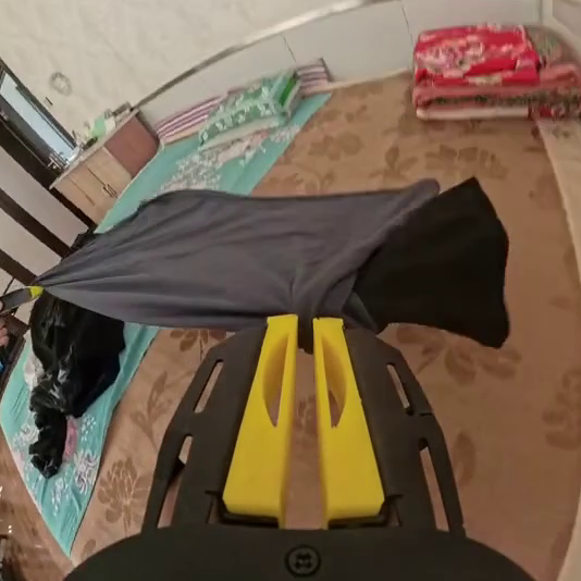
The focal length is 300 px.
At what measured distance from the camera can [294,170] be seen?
1.208 meters

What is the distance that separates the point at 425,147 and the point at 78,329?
135.9cm

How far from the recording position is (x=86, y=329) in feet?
2.999

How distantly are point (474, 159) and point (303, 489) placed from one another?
1.004m

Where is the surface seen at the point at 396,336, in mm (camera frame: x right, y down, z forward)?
(219, 93, 598)

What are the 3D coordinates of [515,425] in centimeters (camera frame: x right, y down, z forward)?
(38.1, 21.9, 39.4)

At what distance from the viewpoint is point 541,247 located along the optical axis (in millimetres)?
551

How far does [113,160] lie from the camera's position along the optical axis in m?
2.239

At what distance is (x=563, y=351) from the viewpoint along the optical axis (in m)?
0.417

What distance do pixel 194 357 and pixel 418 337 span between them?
567 millimetres

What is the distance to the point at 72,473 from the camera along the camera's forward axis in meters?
0.688

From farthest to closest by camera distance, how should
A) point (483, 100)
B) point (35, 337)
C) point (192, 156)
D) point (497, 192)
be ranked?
point (192, 156), point (35, 337), point (483, 100), point (497, 192)

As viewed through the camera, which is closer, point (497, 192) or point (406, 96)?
point (497, 192)

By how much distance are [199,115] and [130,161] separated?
2.366 feet

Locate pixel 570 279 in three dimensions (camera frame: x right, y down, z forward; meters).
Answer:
(0.589, -0.041, 0.478)

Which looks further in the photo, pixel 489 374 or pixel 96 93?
pixel 96 93

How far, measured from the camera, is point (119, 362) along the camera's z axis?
0.900 meters

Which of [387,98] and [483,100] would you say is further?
[387,98]

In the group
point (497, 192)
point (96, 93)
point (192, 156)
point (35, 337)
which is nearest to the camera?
point (497, 192)

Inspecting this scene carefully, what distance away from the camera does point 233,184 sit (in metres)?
1.356

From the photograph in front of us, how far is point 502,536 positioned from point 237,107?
208.8cm

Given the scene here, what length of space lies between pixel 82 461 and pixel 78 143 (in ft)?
11.633

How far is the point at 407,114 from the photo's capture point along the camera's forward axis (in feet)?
3.708
